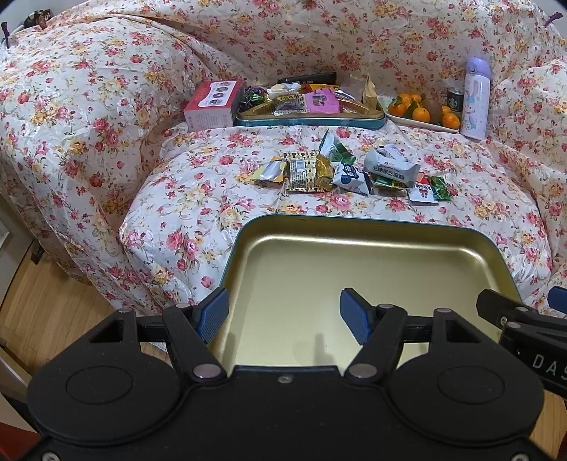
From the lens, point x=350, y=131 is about 18.2 in away.
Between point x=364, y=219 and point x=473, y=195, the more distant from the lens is point x=473, y=195.
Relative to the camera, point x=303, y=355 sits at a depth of 8.7 in.
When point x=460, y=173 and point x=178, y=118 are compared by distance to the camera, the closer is point x=460, y=173.
